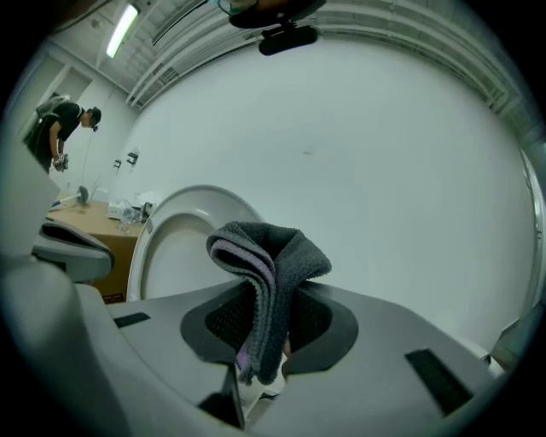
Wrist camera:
Input: Please report the distance between the lens and point (372,141).
Output: 327 mm
Input: What's the z-distance of point (357,139) from the camera?
Output: 328 mm
Input: Depth reading at point (340,254)?
Output: 268 mm
Input: How far does point (334,104) lie from the point of view of this shot?
Output: 370 mm
Input: Please tell me the depth of point (357,213) as seen from the camera.
Output: 283 mm
Input: Point (319,99) — depth?
Output: 381 mm
Input: what is distance of point (366,113) to the camera
Output: 362 mm
